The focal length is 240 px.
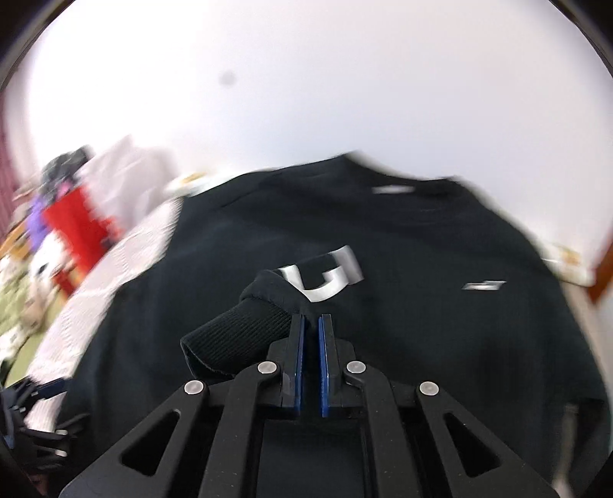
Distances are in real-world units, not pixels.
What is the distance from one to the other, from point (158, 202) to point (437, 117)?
557 millimetres

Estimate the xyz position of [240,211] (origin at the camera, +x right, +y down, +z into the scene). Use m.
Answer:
(-0.099, -0.065, 0.316)

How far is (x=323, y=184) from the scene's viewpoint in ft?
1.084

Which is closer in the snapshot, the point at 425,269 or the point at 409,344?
the point at 409,344

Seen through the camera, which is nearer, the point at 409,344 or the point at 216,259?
the point at 409,344

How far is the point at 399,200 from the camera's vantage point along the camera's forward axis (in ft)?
1.058

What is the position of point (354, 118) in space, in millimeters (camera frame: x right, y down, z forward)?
(66, -216, 315)

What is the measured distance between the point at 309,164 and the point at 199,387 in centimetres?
35.2

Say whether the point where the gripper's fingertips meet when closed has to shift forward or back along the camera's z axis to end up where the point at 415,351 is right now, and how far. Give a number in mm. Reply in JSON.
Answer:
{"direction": "forward", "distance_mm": 64}

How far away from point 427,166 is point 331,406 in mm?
368

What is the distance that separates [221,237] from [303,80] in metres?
0.270

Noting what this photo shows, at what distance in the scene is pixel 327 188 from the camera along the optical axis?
1.077 feet

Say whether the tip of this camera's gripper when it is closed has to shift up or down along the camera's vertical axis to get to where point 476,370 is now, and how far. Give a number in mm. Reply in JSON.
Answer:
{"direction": "down", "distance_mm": 75}

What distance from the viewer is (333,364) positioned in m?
0.084

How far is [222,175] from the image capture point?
0.406 m

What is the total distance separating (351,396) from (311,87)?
0.387 m

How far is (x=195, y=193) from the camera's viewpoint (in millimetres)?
415

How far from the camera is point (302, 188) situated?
0.336 meters

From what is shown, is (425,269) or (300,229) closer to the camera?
(425,269)

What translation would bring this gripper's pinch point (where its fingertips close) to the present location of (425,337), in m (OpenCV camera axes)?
(0.110, 0.041, 0.073)

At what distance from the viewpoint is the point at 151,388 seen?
152mm

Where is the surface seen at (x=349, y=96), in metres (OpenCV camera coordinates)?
(0.058, -0.245, 0.294)

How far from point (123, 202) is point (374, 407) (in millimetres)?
557

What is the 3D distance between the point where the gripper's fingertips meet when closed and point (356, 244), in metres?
0.177

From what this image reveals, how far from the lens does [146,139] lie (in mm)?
351
